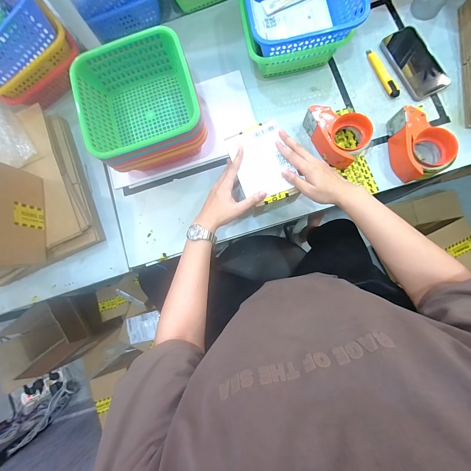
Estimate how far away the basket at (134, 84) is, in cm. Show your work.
Opposite edges: (76, 113), (190, 73)
Real size ≈ 24.8 cm
Size in pixels = √((190 − 76)² + (113 − 73)²) = 121 px
Focal length ≈ 230 px
Depth = focal length × real size ÷ size in pixels = 230 × 24.8 ÷ 121 = 47.1 cm
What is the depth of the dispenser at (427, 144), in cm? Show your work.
Opposite edges: (408, 105), (408, 183)
Real size ≈ 16.4 cm
Size in pixels = 183 − 105 = 78 px
Depth = focal length × real size ÷ size in pixels = 230 × 16.4 ÷ 78 = 48.4 cm
